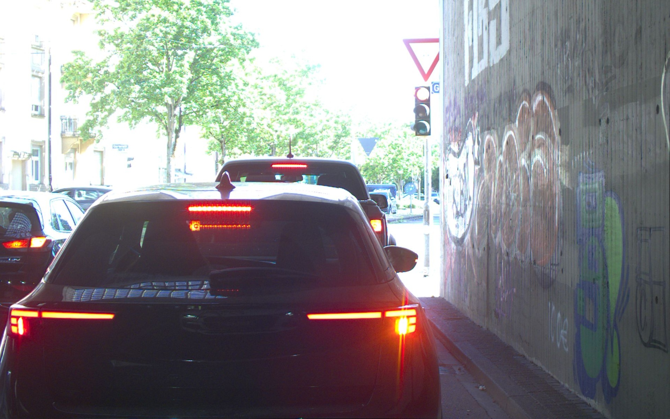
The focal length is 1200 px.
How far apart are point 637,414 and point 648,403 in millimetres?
255

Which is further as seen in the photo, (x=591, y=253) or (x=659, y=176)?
(x=591, y=253)

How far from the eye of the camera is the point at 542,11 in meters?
9.70

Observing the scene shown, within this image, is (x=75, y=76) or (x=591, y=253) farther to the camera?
(x=75, y=76)

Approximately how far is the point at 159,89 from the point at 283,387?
51233mm

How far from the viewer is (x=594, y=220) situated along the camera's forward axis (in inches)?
309

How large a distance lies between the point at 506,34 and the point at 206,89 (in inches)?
1818

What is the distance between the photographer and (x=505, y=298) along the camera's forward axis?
11.5 meters

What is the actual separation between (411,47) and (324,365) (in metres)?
15.4

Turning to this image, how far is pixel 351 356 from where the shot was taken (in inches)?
172

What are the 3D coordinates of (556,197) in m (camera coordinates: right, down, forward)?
(1.72, -0.06, 9.20)

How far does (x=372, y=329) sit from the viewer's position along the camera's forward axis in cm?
440

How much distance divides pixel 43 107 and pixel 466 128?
47400mm

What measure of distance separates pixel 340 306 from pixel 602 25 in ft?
13.0

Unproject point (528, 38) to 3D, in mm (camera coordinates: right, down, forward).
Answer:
(1667, -1413, 10193)

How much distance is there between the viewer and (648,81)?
664 centimetres

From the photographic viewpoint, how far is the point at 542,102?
963 centimetres

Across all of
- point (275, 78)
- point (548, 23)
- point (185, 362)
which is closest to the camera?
point (185, 362)

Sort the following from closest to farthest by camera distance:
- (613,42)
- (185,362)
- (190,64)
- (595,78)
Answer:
(185,362)
(613,42)
(595,78)
(190,64)

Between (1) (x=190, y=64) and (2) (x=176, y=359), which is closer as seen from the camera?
(2) (x=176, y=359)

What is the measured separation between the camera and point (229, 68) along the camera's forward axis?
5616cm

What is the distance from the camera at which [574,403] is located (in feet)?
26.2

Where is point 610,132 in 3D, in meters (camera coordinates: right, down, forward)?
(1.73, -0.45, 7.42)
